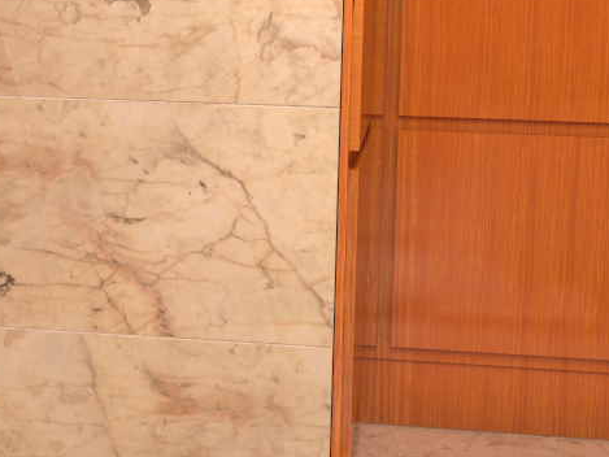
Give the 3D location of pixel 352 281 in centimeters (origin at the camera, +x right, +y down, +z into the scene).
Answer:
(12, 13, 294)

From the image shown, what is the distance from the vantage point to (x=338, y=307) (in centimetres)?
291

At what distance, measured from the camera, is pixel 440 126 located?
3.93 meters

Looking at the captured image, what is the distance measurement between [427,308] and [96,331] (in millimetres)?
1423

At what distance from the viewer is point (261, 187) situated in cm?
287

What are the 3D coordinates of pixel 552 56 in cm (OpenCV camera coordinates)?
(83, -57, 384)

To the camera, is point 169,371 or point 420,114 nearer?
point 169,371

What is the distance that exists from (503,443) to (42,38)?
214cm

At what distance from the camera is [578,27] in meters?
3.81

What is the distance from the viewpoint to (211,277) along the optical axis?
2.92m

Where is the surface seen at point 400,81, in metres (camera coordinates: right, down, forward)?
(0.33, -0.50, 3.90)

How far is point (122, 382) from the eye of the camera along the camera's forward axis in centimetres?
299

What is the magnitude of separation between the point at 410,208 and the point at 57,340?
1.45 m

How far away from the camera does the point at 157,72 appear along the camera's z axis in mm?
2839

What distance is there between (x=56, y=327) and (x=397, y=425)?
1.58m

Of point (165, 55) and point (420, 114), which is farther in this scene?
point (420, 114)

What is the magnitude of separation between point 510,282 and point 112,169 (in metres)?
1.65

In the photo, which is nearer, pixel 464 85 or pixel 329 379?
pixel 329 379

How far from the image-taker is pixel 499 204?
155 inches

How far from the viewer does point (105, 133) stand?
2.88 meters

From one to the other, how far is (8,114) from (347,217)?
35.4 inches
